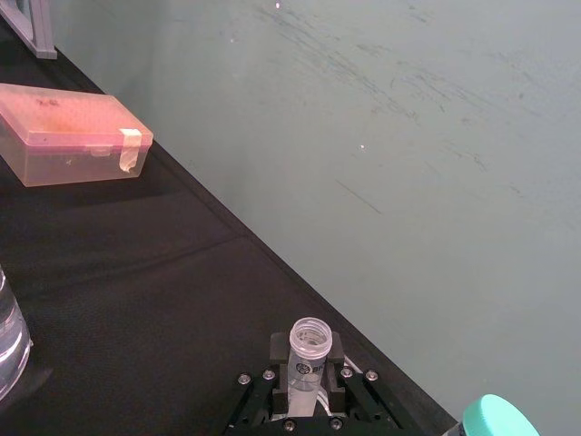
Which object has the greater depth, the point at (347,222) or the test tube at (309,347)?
the point at (347,222)
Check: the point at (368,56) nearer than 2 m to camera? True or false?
true
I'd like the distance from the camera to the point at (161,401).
0.23 m
